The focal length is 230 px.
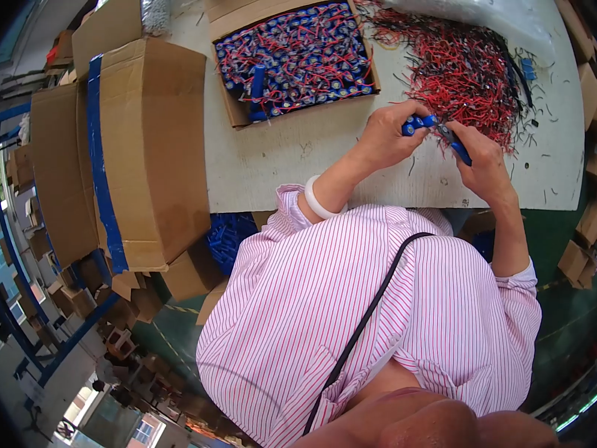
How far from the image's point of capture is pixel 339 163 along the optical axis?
0.976ft

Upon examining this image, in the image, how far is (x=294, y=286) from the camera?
0.230m

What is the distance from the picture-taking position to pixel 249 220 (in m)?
0.693

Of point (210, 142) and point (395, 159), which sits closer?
point (395, 159)

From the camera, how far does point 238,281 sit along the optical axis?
244 millimetres

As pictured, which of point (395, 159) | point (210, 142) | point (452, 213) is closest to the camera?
point (395, 159)

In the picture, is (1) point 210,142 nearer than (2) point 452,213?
Yes

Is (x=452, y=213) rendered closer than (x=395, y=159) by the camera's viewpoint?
No

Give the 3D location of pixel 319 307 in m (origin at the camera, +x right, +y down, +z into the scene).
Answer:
(0.019, 0.079, 0.210)

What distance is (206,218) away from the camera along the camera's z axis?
1.409ft

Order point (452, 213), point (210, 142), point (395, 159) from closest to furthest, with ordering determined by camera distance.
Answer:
point (395, 159)
point (210, 142)
point (452, 213)

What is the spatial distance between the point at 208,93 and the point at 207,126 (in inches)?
2.50

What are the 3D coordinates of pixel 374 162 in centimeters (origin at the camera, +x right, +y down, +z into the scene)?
(9.4, -7.7, 26.9)

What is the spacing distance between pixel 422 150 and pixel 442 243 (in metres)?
0.171

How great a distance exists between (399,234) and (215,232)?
653mm

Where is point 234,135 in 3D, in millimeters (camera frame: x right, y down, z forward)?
(-112, -154, 371)

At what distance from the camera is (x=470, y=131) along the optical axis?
0.220 m

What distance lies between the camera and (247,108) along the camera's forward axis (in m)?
0.339

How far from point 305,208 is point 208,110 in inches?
9.98

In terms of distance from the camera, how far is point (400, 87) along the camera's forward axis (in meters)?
0.283

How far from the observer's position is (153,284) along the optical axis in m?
1.961

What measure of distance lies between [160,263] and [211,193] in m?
0.175

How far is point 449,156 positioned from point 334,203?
212 mm
